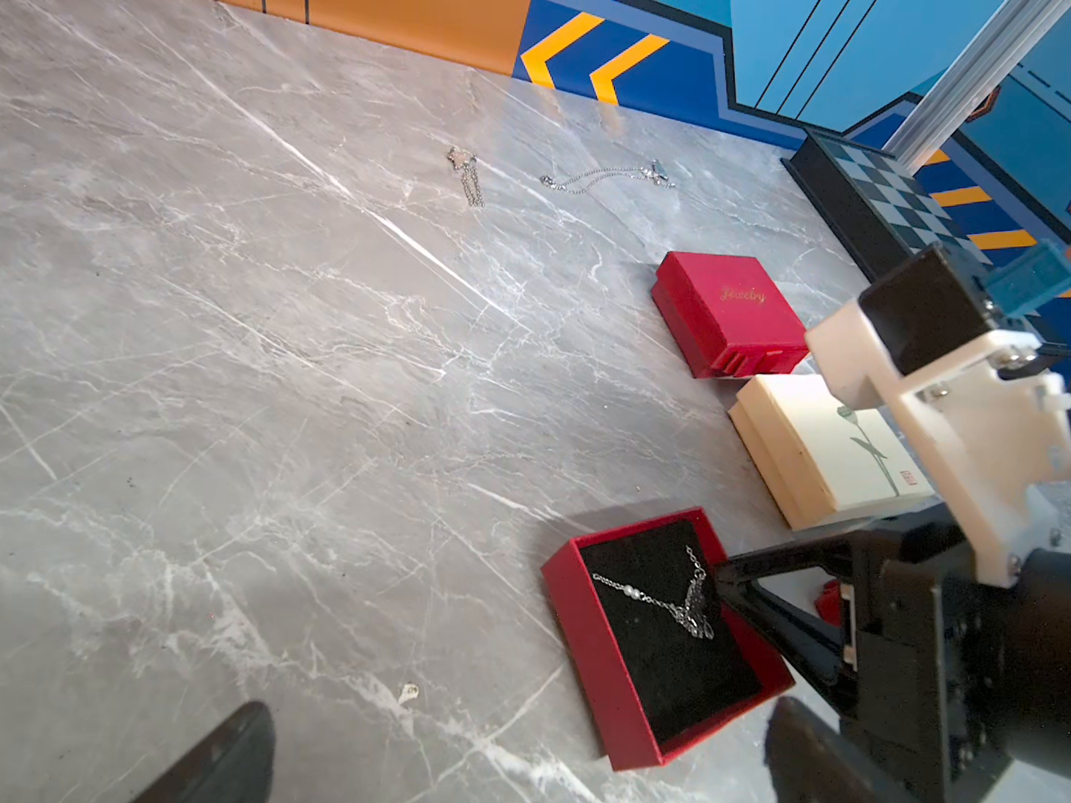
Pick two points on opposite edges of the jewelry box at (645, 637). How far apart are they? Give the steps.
Actual size ~ 7.5 cm
Edges: (575, 674), (718, 599)
Size in pixels = sqrt((718 - 575)**2 + (674 - 599)**2) = 161 px
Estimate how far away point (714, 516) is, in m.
0.29
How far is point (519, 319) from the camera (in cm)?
32.2
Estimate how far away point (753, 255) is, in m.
0.47
